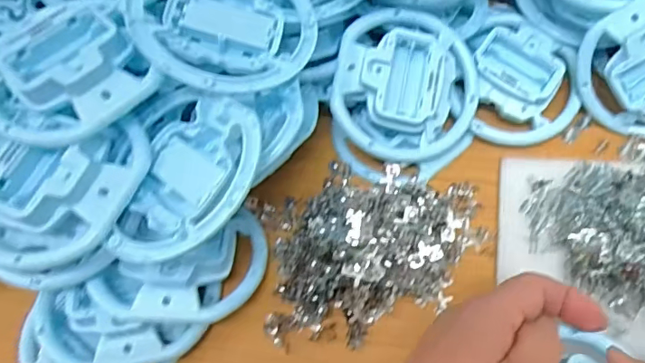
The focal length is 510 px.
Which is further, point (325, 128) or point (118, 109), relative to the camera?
point (325, 128)

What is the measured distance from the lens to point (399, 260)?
1.022 feet

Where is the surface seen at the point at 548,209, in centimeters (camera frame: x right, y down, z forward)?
(14.9, 1.8, 31.7)

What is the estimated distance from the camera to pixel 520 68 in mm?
351

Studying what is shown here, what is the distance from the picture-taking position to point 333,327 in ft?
1.040

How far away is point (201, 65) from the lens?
0.306 metres

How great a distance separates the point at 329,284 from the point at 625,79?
0.238 m

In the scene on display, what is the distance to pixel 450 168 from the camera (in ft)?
1.171

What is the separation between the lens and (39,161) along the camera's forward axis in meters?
0.307

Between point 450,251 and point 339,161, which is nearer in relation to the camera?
point 450,251

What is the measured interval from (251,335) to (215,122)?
0.433 feet

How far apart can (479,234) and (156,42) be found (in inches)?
8.90

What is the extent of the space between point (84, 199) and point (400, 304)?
0.189m

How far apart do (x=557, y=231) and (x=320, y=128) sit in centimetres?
18.2

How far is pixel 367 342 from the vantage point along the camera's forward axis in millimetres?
313

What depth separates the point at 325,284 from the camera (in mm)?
306

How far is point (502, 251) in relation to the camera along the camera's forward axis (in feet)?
1.030

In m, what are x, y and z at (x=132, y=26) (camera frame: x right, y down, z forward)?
(-0.102, -0.085, 0.302)

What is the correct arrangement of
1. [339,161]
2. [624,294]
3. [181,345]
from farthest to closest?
[339,161], [181,345], [624,294]

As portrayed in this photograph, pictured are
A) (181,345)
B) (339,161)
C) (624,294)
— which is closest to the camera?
(624,294)

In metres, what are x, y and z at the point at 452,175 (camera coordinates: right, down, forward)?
(0.094, -0.004, 0.353)

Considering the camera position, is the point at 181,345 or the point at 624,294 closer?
the point at 624,294

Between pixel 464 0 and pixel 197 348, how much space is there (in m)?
0.308
